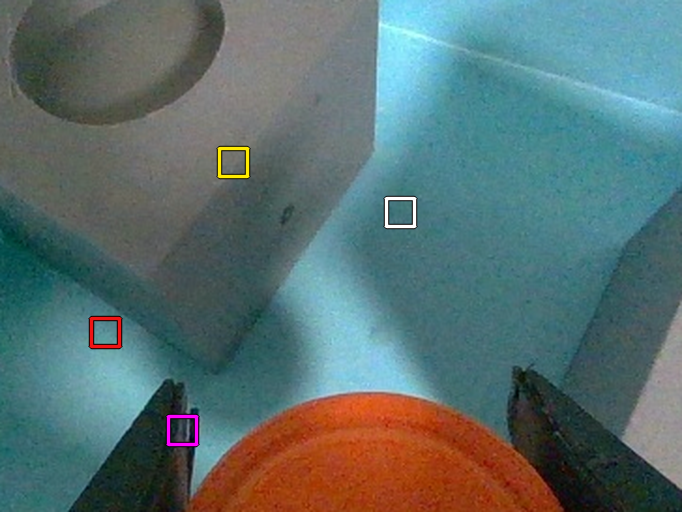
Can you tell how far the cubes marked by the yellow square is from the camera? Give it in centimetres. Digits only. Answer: 16.5
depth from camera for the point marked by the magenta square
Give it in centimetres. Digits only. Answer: 8.7
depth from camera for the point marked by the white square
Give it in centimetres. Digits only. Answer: 25.0
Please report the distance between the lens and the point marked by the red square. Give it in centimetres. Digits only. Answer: 23.4
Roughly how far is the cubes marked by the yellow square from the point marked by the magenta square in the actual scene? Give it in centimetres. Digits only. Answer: 8.8
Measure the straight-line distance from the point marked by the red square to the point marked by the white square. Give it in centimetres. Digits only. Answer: 10.3
